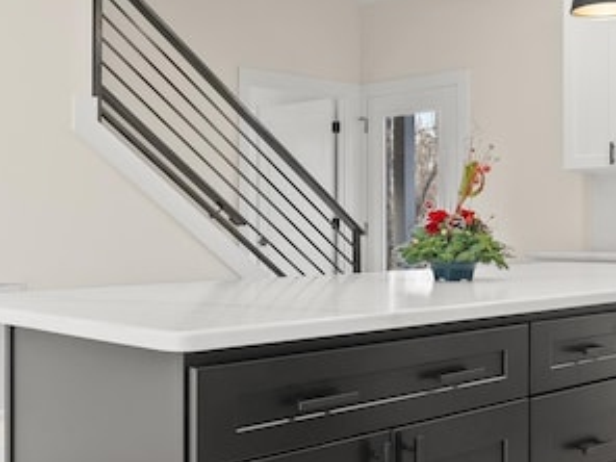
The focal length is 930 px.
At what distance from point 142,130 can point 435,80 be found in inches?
101

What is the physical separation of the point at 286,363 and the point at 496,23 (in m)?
5.05

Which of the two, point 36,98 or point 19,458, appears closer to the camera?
point 19,458

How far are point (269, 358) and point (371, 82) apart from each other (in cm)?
571

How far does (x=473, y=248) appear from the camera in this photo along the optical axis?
2.63 metres

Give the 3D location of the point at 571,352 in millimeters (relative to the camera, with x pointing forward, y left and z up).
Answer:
(2167, -628, -290)

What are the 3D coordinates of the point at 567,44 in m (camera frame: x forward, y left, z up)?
(5.44, -1.54, 1.10)

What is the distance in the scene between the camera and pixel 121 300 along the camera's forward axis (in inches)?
79.9

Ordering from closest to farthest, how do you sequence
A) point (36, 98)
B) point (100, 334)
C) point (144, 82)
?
point (100, 334) < point (36, 98) < point (144, 82)

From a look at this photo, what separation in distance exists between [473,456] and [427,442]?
0.17 metres

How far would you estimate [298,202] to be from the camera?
6.75 m

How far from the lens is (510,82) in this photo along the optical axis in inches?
241

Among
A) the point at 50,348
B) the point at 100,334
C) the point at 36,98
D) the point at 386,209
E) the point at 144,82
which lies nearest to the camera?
the point at 100,334

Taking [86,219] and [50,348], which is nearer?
[50,348]

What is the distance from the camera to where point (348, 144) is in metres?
7.11

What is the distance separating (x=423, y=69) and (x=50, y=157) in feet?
10.4

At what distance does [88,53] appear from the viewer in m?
4.53

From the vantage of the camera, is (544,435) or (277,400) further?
(544,435)

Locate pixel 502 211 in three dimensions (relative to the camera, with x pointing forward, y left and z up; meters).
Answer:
(6.16, -1.31, 0.13)

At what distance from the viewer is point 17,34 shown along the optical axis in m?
4.28

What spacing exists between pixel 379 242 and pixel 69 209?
309cm

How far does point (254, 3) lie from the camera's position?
21.1 ft

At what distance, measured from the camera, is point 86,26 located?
450 centimetres
